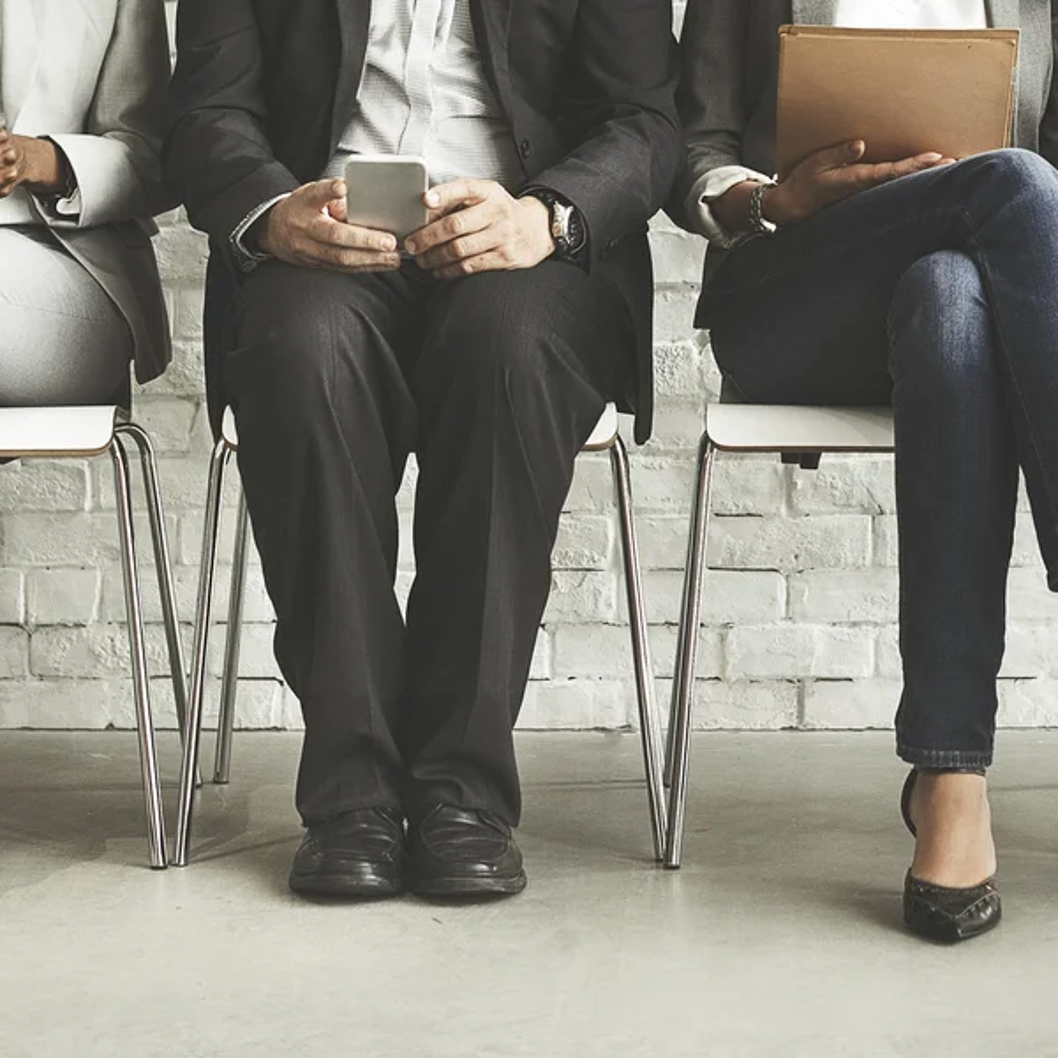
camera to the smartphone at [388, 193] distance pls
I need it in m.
2.28 meters
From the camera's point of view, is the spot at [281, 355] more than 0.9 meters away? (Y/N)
Y
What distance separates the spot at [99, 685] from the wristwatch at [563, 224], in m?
1.02 meters
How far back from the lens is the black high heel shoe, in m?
2.19 meters
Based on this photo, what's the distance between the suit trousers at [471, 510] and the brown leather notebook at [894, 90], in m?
0.52 meters
